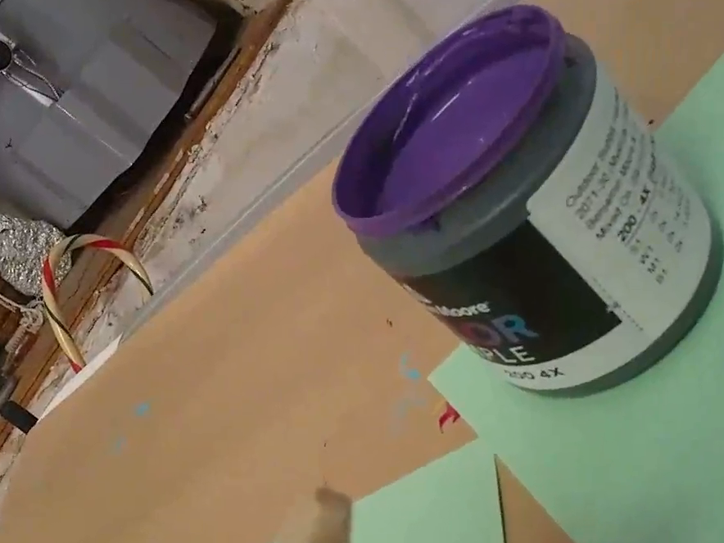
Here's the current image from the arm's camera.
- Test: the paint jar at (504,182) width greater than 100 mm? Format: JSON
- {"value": false}
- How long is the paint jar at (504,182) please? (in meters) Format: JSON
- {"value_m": 0.10}
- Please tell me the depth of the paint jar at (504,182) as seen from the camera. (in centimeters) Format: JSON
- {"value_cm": 17}
